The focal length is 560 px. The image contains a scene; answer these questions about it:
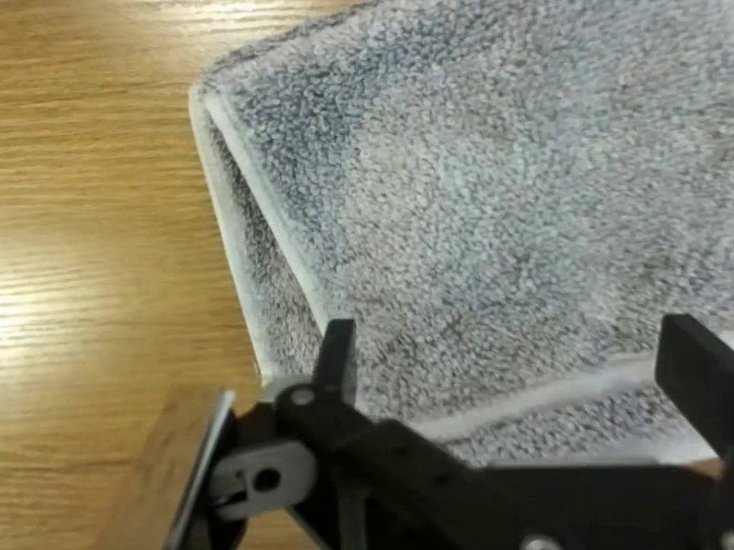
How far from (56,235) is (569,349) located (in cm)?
21.0

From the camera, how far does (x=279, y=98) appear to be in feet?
0.684

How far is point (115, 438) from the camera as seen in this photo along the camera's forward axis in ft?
0.848

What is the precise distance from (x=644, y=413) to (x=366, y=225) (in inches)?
5.28

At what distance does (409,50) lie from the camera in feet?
0.661

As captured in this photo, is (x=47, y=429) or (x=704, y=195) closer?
(x=704, y=195)

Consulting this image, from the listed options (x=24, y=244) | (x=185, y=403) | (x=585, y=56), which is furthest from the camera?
(x=24, y=244)

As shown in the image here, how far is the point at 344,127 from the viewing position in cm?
21.2

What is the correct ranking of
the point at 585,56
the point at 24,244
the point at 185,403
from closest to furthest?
the point at 185,403 → the point at 585,56 → the point at 24,244

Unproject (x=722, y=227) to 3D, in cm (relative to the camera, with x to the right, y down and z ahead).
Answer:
(13.8, -1.9, 20.6)

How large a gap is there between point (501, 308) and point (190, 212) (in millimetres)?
128

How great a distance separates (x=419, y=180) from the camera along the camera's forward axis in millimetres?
213

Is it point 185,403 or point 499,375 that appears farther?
point 499,375

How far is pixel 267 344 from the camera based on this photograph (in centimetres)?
23.3

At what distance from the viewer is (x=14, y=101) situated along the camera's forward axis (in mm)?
225

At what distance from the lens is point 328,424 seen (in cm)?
10.6

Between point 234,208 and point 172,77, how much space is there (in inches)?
2.06

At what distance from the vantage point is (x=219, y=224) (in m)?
0.226

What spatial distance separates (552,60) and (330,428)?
0.528 feet

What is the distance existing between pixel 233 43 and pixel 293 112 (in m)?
0.032

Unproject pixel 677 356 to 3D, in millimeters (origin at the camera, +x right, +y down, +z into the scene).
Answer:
(81, 21, 140)

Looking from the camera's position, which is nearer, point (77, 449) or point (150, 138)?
point (150, 138)

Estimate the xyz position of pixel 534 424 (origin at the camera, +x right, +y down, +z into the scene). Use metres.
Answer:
(0.069, 0.061, 0.224)
